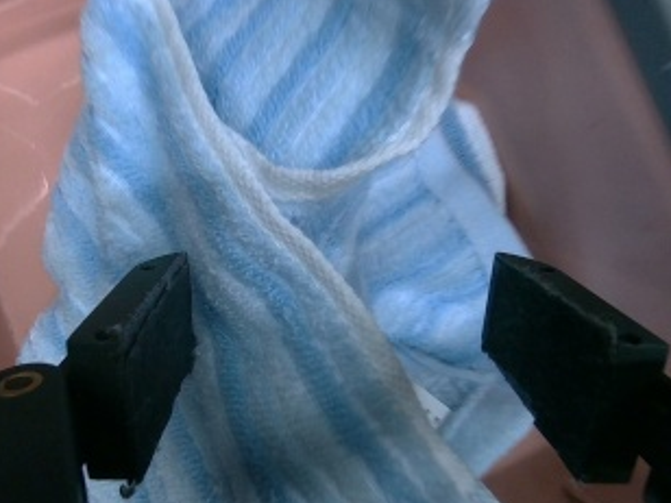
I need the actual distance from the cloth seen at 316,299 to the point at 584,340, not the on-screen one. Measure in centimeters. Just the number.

4.2

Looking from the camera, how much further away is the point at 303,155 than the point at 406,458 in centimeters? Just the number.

2.4

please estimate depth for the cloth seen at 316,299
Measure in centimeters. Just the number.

8.4

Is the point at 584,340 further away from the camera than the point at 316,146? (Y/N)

N.

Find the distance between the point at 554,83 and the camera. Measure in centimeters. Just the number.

12.8

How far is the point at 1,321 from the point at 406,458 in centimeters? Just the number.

15.1

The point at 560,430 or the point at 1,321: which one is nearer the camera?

point at 560,430

